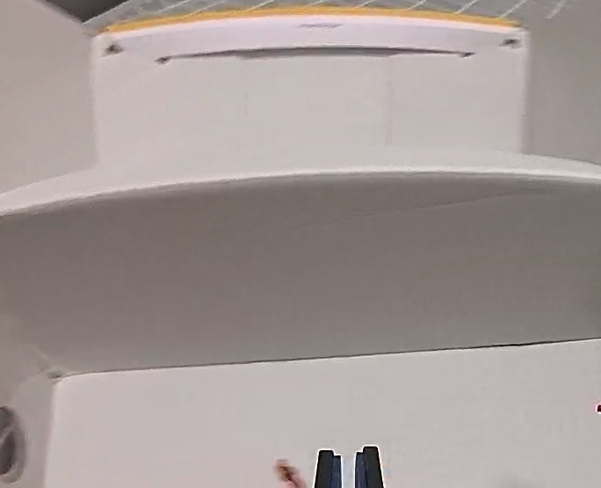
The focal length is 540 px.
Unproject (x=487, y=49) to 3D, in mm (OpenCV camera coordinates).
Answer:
(144, -160, 396)

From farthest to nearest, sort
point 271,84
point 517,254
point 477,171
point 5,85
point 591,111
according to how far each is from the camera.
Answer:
point 271,84, point 591,111, point 5,85, point 517,254, point 477,171

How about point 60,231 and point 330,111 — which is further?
point 330,111

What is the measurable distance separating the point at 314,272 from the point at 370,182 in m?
0.051

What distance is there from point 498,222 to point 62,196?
16.4 centimetres

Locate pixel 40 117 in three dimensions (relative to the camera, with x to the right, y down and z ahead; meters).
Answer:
(-0.151, -0.079, 0.285)

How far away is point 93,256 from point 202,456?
0.106m

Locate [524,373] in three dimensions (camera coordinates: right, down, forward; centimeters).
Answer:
(11.8, 6.6, 26.2)

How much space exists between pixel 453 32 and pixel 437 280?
254 mm

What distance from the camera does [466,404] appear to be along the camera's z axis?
9.89 inches

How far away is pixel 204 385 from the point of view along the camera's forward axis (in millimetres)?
261

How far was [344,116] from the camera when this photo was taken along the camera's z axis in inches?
15.77

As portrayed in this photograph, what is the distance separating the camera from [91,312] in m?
0.227

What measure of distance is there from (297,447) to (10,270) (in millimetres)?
151

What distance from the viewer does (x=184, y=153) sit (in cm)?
39.8

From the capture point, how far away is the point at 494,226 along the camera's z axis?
0.671 feet

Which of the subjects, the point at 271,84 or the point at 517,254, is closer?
the point at 517,254

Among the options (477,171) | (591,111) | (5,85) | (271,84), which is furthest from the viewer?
(271,84)

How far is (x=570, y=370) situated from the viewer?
262 millimetres

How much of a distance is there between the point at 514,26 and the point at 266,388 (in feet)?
1.127

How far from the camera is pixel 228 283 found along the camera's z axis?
8.70 inches

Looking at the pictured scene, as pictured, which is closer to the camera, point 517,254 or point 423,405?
point 517,254

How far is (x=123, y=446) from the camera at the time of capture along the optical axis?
0.784 ft
